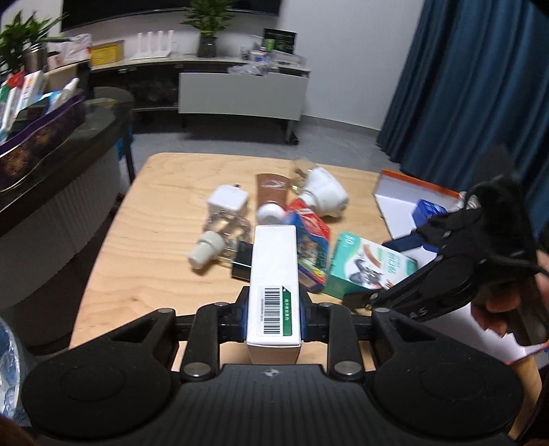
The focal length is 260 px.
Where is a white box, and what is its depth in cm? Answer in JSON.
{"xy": [273, 330], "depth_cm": 10.8}
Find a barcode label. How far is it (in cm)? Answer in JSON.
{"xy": [271, 308], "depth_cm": 11.6}
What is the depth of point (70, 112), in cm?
26.9
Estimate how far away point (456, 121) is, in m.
1.007
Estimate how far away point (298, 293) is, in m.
0.123
